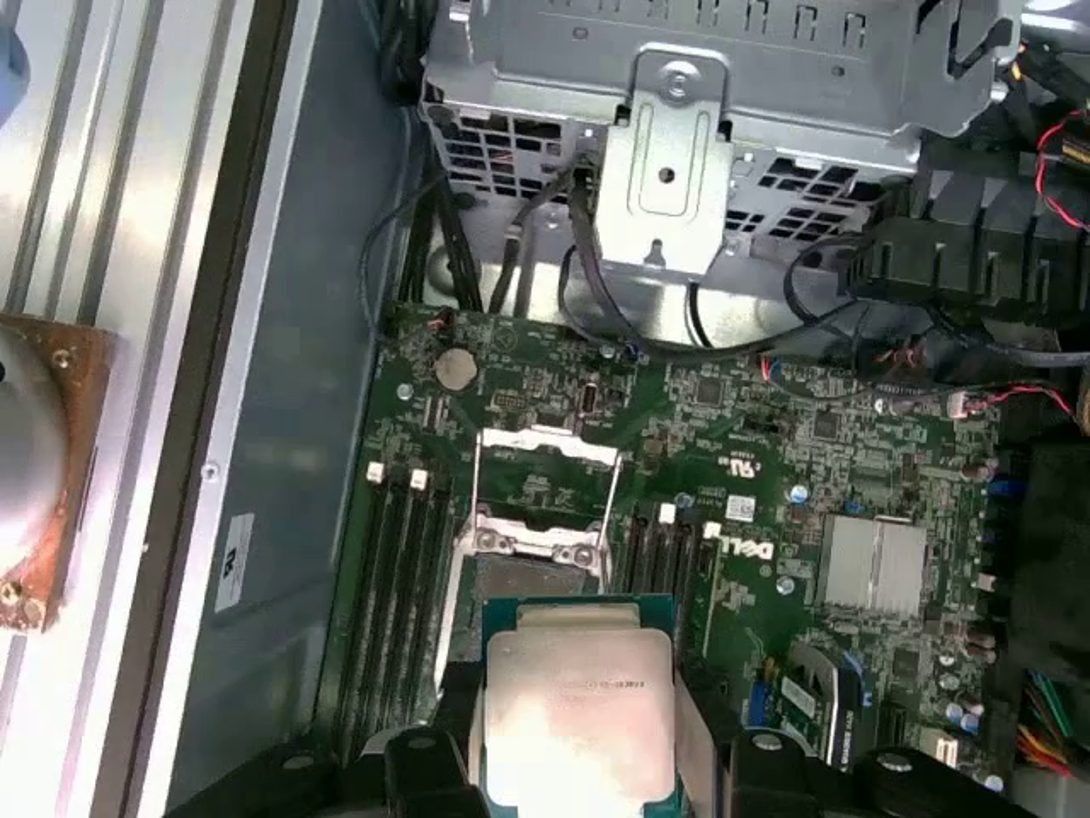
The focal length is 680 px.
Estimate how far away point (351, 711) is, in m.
0.32
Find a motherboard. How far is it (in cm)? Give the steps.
Location: (804, 510)
Opposite edges: (349, 528), (980, 561)
Size in pixels = √((980 - 349)² + (561 - 528)²) = 632 px
Real size ≈ 30.4 cm
Depth = focal length × real size / size in pixels = 680 × 30.4 / 632 = 32.7 cm
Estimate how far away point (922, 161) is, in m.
0.26
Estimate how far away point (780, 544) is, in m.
0.32
